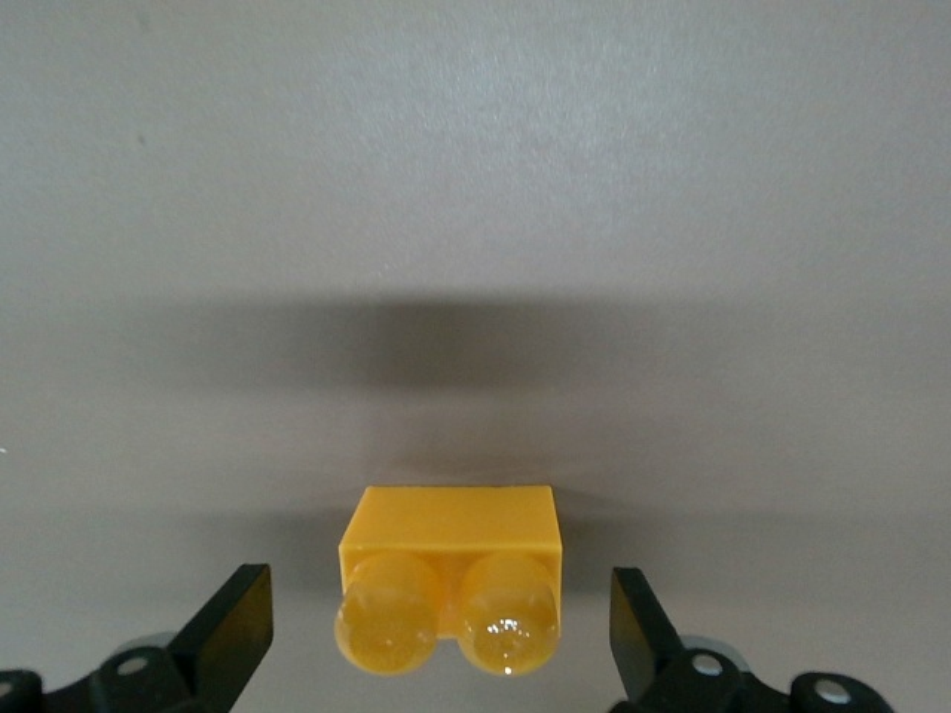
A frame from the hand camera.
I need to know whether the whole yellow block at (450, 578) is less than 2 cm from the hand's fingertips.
yes
